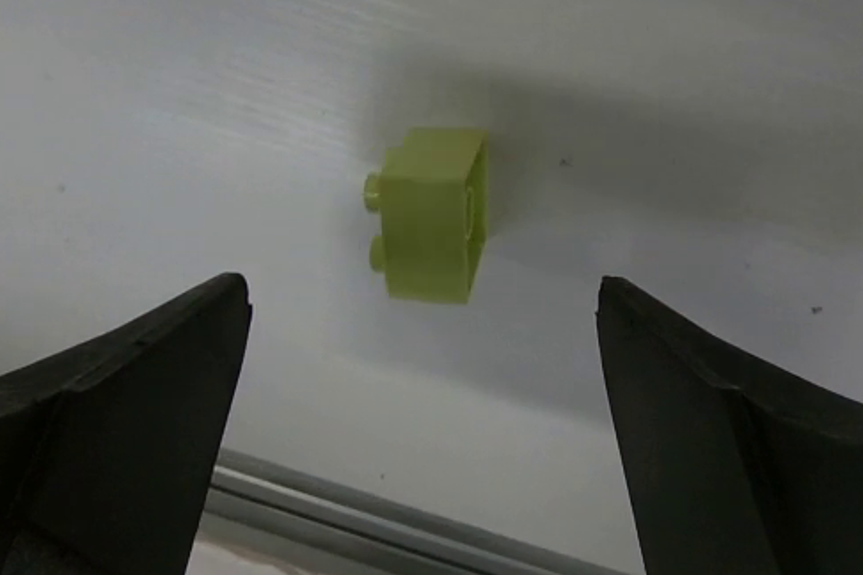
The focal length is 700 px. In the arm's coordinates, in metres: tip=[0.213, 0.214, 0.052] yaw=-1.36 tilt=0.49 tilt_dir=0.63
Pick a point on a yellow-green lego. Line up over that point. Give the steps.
Yellow-green lego: at (428, 189)
Spot straight below the gripper: (431, 269)
Gap right in the image: about 0.000 m
Gap up in the image: about 0.019 m
Image right, in the arm's axes = (cos(yaw), sin(yaw)) = (cos(-1.36), sin(-1.36)) = (0.209, -0.978)
Image up, in the arm's axes = (-sin(yaw), cos(yaw)) = (0.978, 0.209)
Move = gap right * image right + gap up * image up = 0.000 * (0.209, -0.978) + 0.019 * (0.978, 0.209) = (0.019, 0.004) m
Goal = tip + move = (0.213, 0.214) + (0.019, 0.004) = (0.232, 0.218) m
Distance to move = sqrt(0.019^2 + 0.004^2) = 0.019 m
Lined up already (within 0.02 m)? 0.019 < 0.02, so yes
